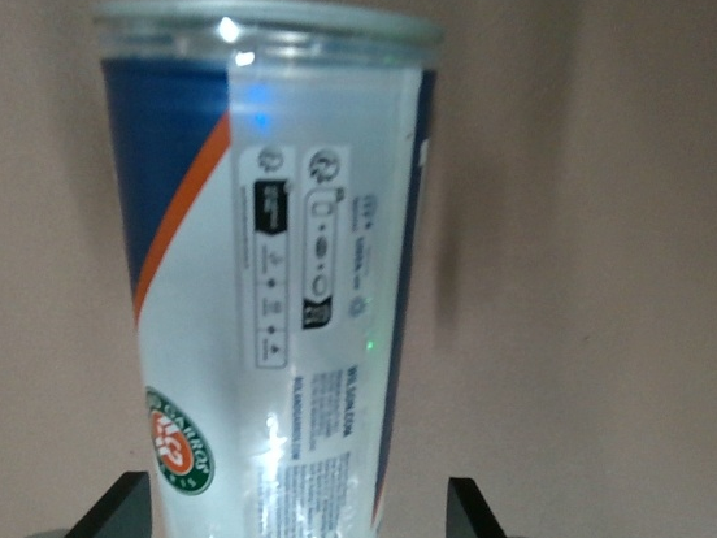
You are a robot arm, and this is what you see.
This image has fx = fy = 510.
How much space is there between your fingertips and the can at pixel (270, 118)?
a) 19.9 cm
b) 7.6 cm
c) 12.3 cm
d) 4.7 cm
c
